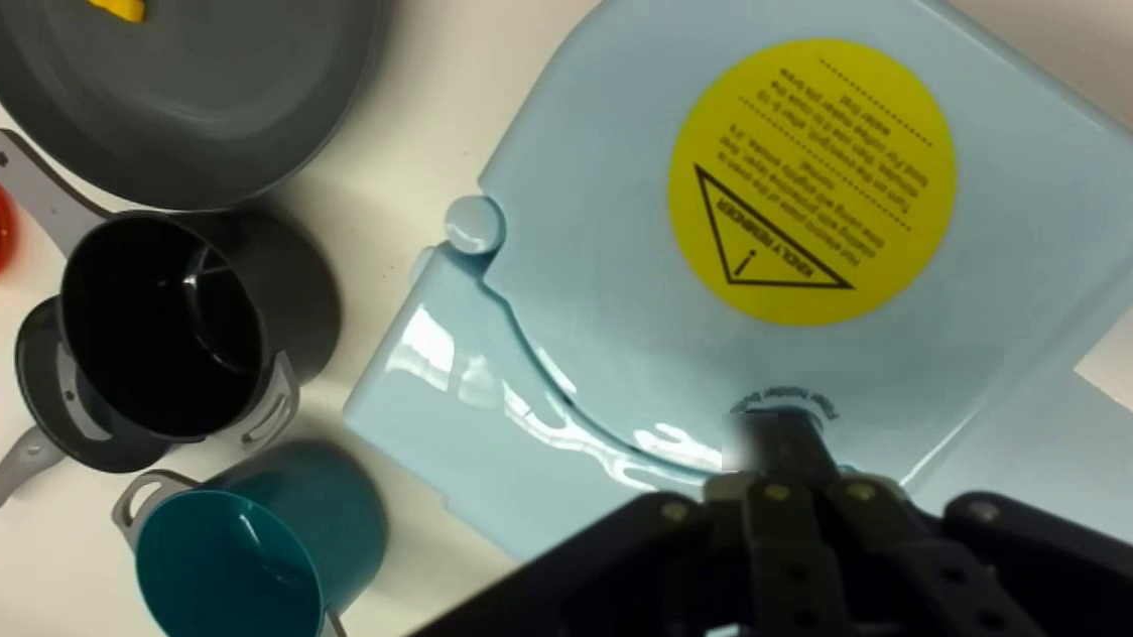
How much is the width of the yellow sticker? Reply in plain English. The yellow sticker: about 2.6 inches.
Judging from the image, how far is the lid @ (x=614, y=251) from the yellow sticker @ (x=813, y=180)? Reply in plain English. Looks like 2.0 inches.
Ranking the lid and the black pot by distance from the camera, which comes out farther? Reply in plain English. I think the black pot.
